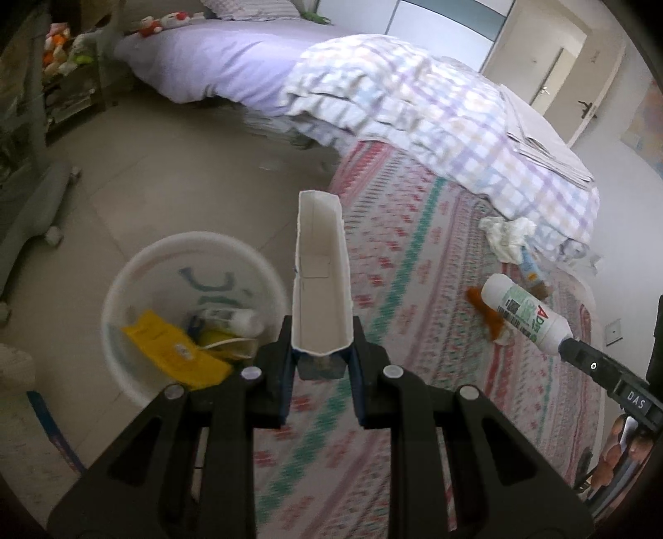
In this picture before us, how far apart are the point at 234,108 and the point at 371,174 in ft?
2.787

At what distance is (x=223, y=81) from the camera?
0.548 m

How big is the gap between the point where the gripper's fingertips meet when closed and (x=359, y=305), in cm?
11.2

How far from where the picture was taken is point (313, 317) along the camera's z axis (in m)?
0.095

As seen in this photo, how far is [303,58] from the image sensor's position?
0.420 meters

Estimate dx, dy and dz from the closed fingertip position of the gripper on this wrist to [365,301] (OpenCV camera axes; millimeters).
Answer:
(42, 4, 109)

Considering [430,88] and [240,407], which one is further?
[430,88]

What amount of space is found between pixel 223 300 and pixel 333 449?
0.245 m

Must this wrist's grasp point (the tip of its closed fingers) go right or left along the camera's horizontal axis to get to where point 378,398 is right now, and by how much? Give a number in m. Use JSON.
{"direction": "right", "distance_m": 0.018}

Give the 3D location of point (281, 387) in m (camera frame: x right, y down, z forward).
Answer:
(-0.013, 0.040, 0.073)

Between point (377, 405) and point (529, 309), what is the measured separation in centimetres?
19.1

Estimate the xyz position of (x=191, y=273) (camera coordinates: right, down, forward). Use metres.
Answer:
(-0.159, 0.016, 0.284)

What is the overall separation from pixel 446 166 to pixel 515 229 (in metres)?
0.149

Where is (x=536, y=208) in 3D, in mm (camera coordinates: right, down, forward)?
(365, -89, 312)

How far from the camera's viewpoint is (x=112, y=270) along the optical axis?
0.468 meters

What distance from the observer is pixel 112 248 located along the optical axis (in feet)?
1.627

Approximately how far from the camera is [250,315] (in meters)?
0.303

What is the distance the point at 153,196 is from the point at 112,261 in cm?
22.9

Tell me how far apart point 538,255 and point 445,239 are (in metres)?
0.275

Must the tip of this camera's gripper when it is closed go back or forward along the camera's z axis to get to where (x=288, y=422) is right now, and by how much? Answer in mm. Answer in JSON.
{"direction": "forward", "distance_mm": 34}

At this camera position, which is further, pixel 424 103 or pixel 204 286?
pixel 424 103

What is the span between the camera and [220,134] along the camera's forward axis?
2.691ft

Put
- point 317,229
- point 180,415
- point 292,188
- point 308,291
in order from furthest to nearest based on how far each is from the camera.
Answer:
point 292,188 > point 317,229 > point 308,291 > point 180,415

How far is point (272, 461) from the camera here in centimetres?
14.4

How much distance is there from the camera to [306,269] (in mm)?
108

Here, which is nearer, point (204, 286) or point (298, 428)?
point (298, 428)

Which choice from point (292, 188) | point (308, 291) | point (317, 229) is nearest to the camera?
point (308, 291)
